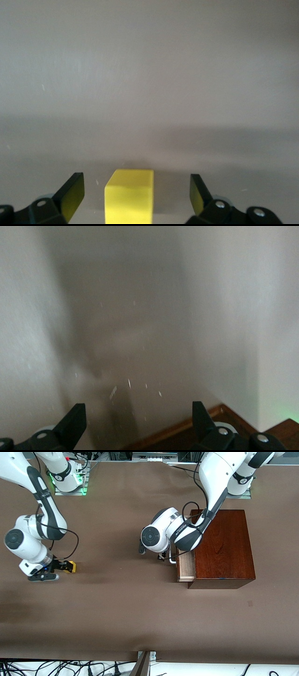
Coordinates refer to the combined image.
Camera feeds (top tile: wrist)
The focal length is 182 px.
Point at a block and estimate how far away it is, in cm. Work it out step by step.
Location: (130, 196)
Endpoints: (104, 196), (153, 196)
Apparent span = 153 - 104 = 49 px
Actual span ~ 5.1 cm
Depth = focal length * actual span / apparent span = 182 * 5.1 / 49 = 18.9 cm
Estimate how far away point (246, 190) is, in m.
0.232
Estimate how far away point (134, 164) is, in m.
0.237
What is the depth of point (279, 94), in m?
0.221
